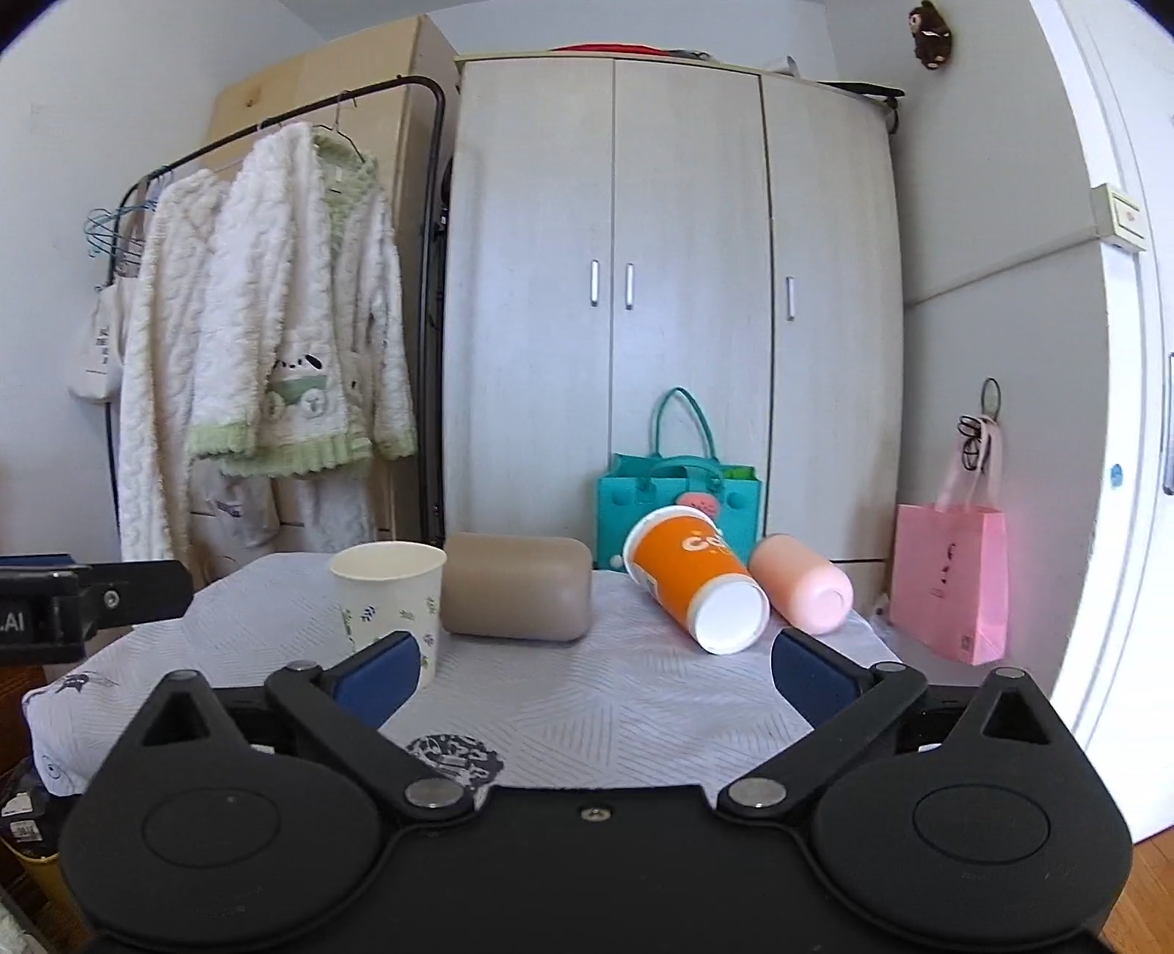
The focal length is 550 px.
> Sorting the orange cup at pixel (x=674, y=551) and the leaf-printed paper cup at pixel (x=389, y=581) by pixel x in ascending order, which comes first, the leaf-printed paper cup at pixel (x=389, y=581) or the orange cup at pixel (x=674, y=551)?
The leaf-printed paper cup.
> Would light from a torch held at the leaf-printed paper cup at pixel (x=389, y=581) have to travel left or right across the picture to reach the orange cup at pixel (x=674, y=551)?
Right.
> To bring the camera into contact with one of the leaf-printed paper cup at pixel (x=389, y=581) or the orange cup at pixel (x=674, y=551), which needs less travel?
The leaf-printed paper cup.
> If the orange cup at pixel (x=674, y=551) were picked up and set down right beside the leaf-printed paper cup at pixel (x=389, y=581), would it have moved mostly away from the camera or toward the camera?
Toward the camera.
